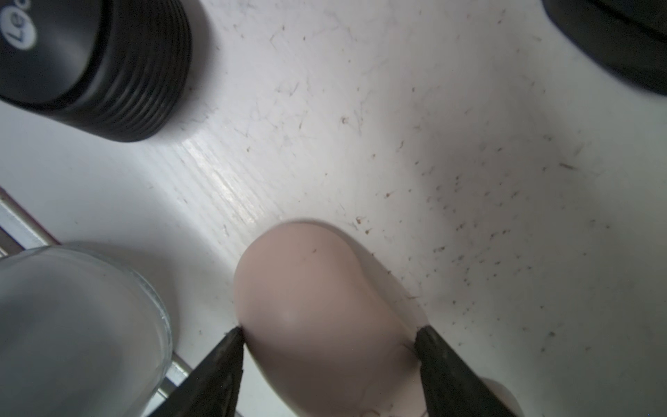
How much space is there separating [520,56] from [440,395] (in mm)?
130

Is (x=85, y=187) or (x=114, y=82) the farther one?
(x=85, y=187)

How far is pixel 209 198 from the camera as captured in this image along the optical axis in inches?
4.09

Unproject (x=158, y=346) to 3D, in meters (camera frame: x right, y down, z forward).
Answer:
(-0.075, 0.057, 0.102)

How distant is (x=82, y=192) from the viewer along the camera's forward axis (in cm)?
10.0

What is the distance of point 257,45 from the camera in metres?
0.094

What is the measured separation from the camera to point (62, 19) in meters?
0.063

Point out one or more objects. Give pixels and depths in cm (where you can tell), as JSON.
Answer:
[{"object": "table", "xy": [396, 145], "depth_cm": 10.5}, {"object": "bench", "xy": [360, 127], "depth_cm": 10.2}, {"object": "loose pink mouse", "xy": [310, 288]}, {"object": "black mouse", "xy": [91, 65], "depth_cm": 6.7}]

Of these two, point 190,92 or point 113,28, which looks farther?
point 190,92

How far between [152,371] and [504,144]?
17.9 centimetres

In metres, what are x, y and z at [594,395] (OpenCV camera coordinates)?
(0.158, 0.107, 0.140)

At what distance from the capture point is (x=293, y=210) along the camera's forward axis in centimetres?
10.7

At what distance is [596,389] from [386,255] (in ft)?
0.511

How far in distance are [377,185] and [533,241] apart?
0.281 ft

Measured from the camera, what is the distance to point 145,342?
0.095 meters

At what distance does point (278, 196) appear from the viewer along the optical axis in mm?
106

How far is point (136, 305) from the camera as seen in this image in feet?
0.317

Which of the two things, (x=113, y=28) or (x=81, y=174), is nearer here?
(x=113, y=28)
